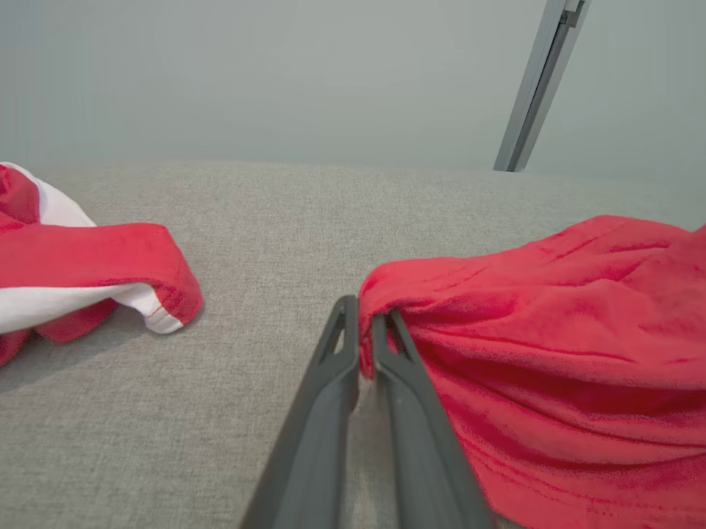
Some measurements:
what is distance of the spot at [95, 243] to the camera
6.8 inches
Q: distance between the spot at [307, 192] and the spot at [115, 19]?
17.8 inches
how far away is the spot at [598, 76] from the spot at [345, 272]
24.5 inches
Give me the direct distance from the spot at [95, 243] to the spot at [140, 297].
1.5 inches
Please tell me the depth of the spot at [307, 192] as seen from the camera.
11.5 inches
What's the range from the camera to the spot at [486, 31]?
20.5 inches
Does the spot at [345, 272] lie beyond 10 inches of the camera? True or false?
false
